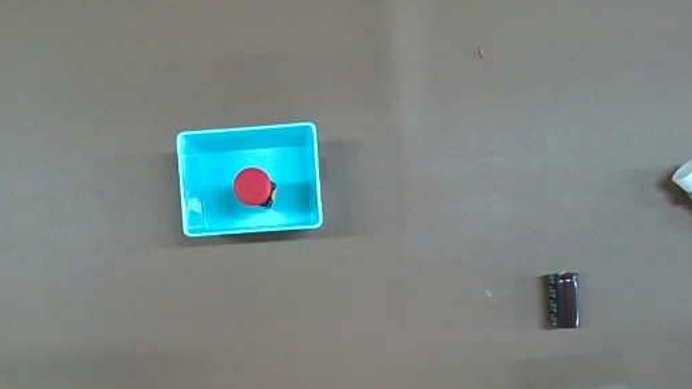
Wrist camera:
| the red button at (253, 185) width (real) | 1.5 in. |
| the red button at (253, 185) range from camera | 20.7 in. |
